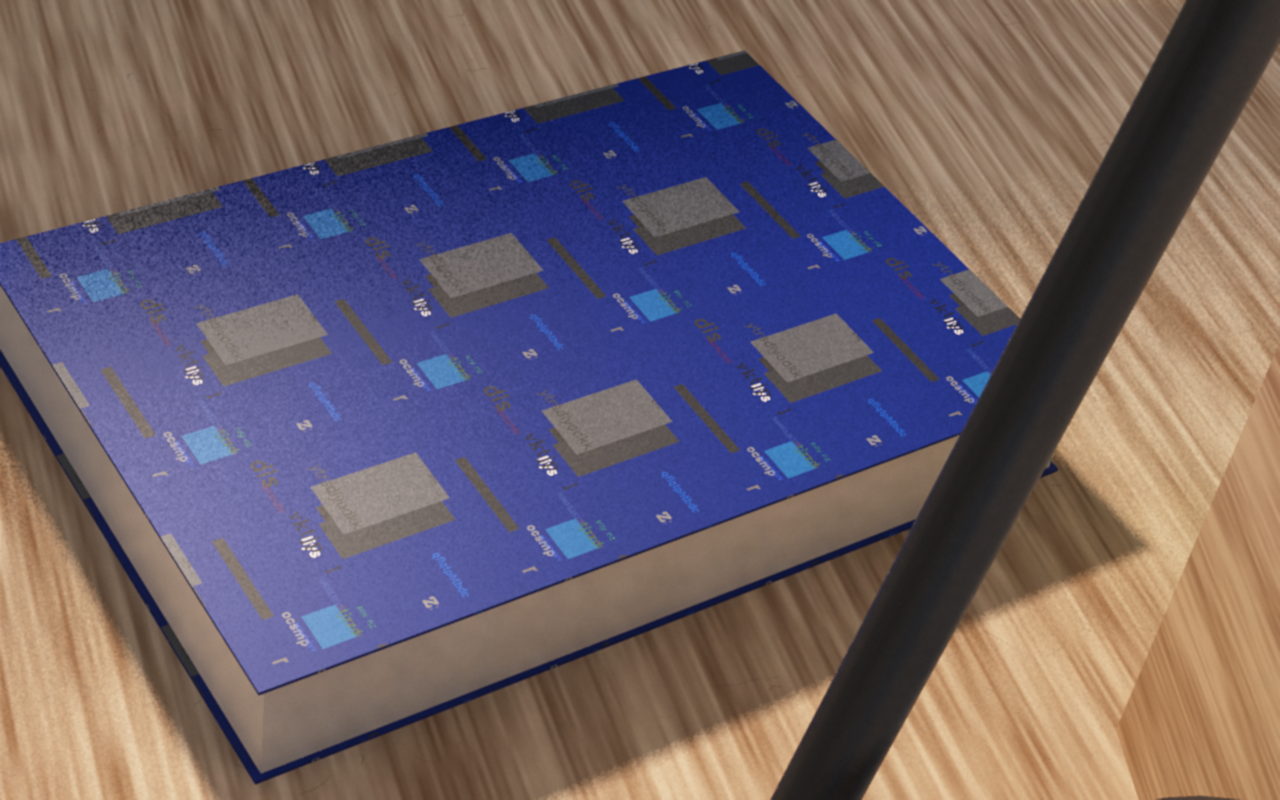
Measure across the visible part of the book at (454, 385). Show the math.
Physical span ≈ 22.5 cm
Endpoints: (98, 525), (907, 209)
Span in the image = sqrt((907 - 98)^2 + (525 - 209)^2) = 869 px
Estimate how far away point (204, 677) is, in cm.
51.6
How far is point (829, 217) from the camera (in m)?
0.620
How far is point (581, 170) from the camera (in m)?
0.621
